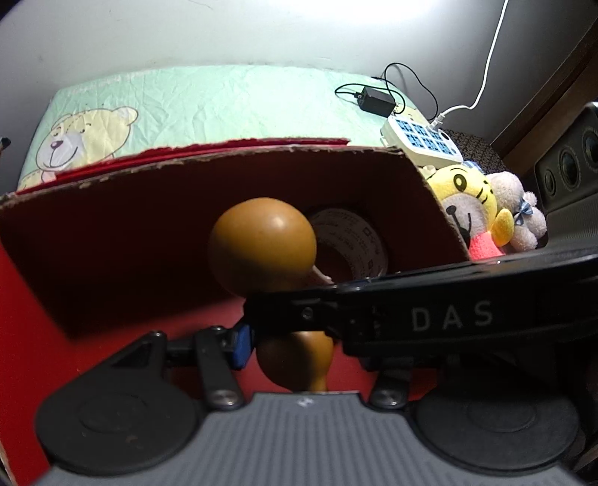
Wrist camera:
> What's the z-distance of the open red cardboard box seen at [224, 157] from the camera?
Estimated at 0.140 m.
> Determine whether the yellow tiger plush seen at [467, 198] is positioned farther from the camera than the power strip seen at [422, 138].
No
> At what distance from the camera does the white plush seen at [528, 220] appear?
0.296 m.
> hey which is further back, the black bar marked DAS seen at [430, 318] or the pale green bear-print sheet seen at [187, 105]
The pale green bear-print sheet is deeper.
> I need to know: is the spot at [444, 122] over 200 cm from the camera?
No
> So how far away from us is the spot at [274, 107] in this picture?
About 0.393 m.
